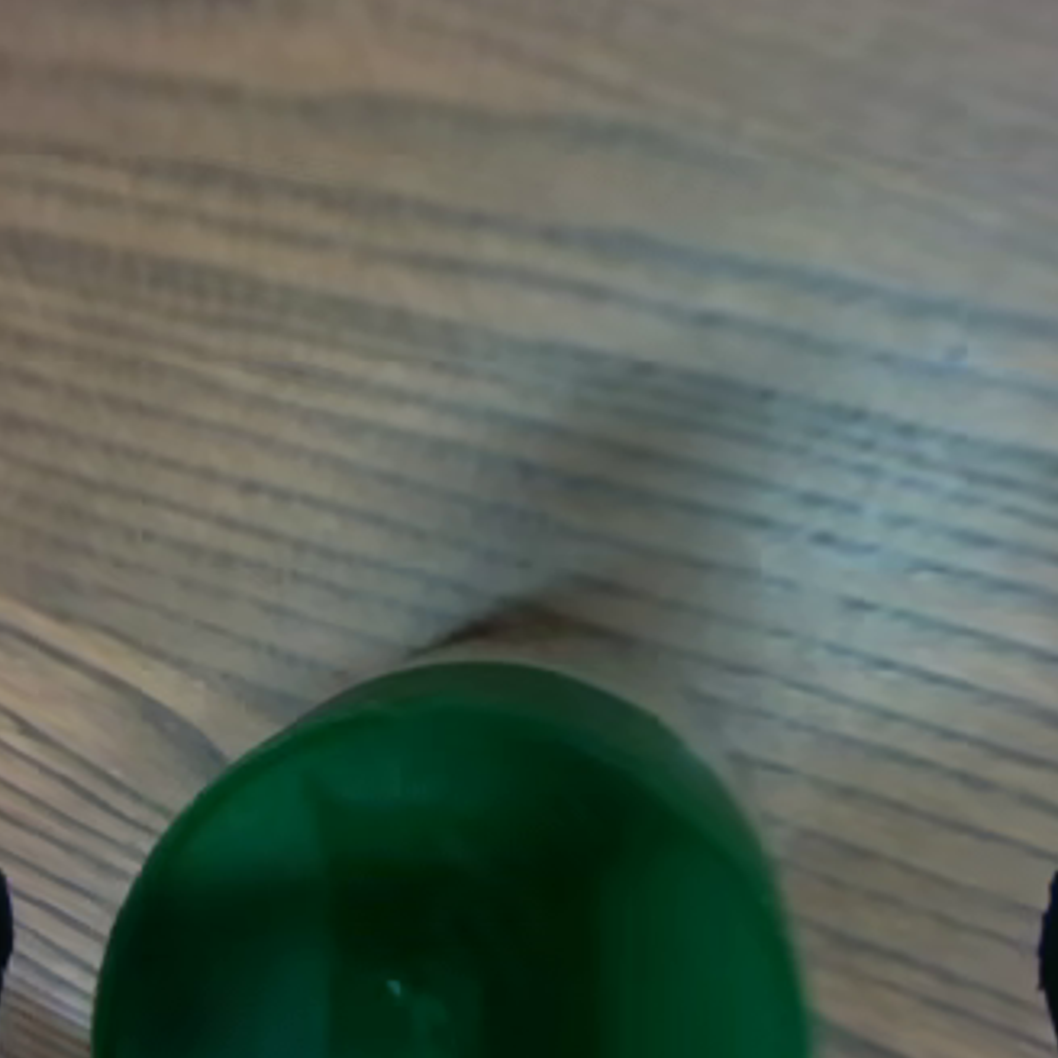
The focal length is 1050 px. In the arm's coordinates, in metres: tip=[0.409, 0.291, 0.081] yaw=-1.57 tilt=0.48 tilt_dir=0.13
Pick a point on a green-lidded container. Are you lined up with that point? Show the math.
Green-lidded container: at (449, 917)
Where the gripper would land: (543, 908)
Offset right in the picture ≈ -0.007 m
Offset up in the picture ≈ 0.001 m
Picture right, in the arm's axes = (cos(yaw), sin(yaw)) = (cos(-1.57), sin(-1.57)) = (0.001, -1.000)
Picture up, in the arm's axes = (-sin(yaw), cos(yaw)) = (1.000, 0.001)
Move = offset right · picture right + offset up · picture up = -0.007 · (0.001, -1.000) + 0.001 · (1.000, 0.001) = (0.001, 0.007) m
New position = tip + move = (0.409, 0.291) + (0.001, 0.007) = (0.410, 0.298) m
Length of the move = √(0.001² + 0.007²) = 0.007 m
Lined up (within 0.02 m)? 0.007 < 0.02, so yes
